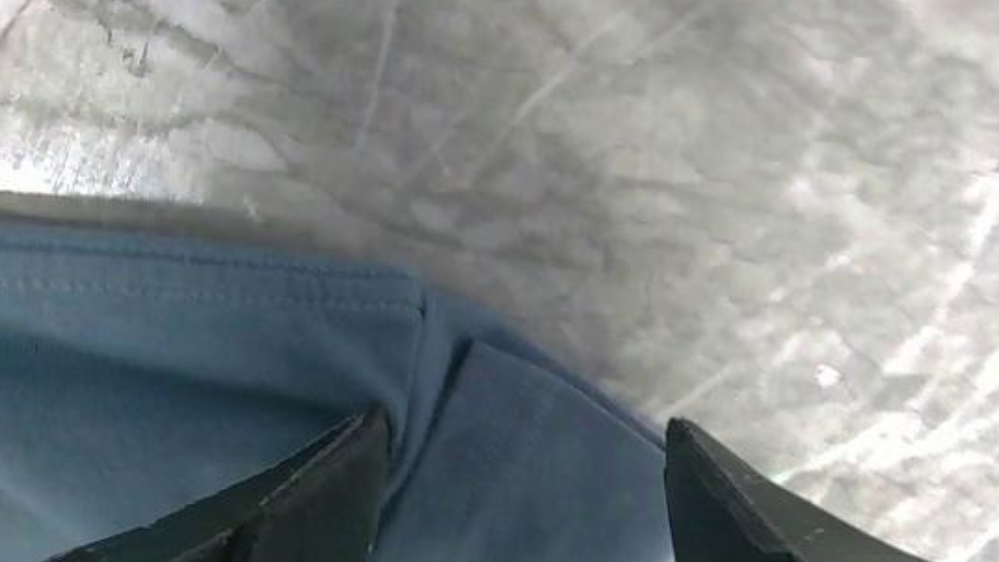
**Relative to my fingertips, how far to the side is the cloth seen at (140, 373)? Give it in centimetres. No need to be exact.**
8 left

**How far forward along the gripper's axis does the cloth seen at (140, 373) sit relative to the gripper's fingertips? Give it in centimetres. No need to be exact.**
1

